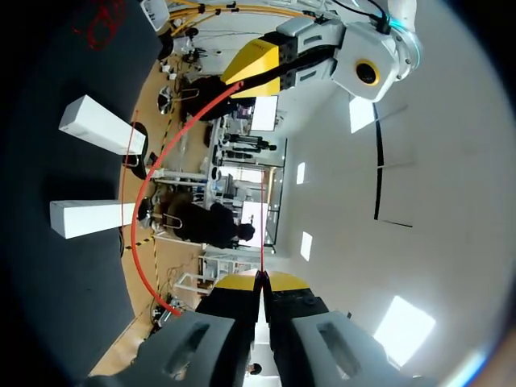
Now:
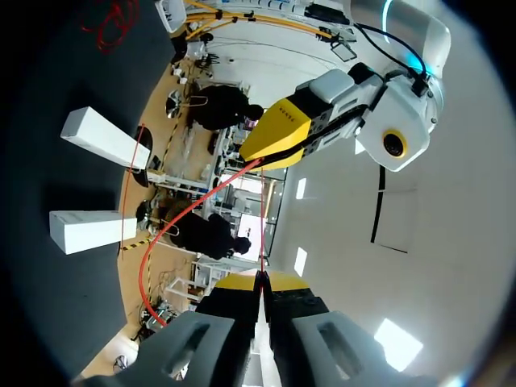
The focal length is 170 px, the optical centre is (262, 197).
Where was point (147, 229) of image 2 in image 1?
[150, 226]
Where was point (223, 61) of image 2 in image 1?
[211, 54]
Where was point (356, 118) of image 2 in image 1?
[328, 59]
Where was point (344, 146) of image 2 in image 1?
[338, 125]
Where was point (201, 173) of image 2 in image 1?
[199, 166]
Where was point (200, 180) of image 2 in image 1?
[199, 173]
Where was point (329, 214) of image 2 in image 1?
[330, 196]
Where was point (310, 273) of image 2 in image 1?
[317, 256]
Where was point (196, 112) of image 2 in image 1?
[188, 104]
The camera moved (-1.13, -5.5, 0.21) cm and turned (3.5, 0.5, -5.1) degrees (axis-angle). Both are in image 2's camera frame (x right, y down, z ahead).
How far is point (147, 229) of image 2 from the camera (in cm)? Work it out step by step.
Match in image 1: (150, 226)
Lens distortion: too large to triangulate
Depth by eye ≈ 176.6 cm
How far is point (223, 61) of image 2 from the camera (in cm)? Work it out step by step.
Match in image 1: (211, 54)
Lens distortion: too large to triangulate
Depth by eye ≈ 209.5 cm
